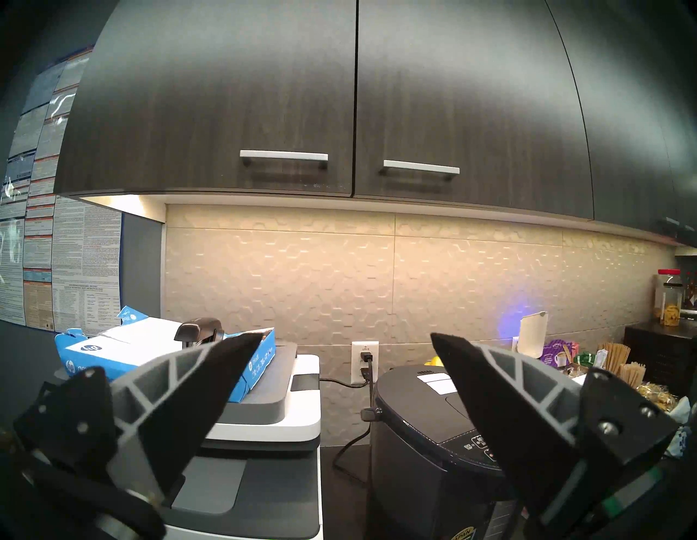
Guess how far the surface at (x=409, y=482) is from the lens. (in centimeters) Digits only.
28.9

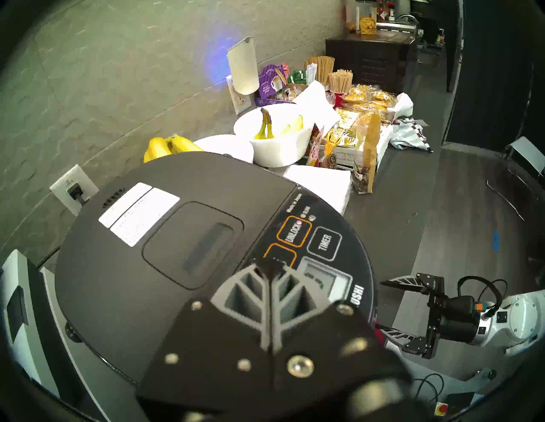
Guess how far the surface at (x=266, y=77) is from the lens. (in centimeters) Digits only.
65.8

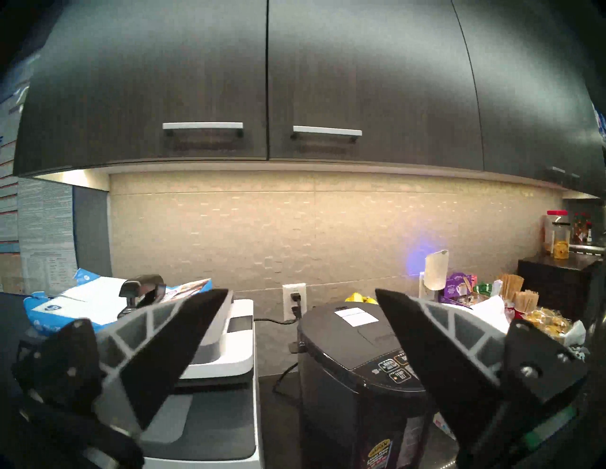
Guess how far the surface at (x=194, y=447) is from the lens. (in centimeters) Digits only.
23.5

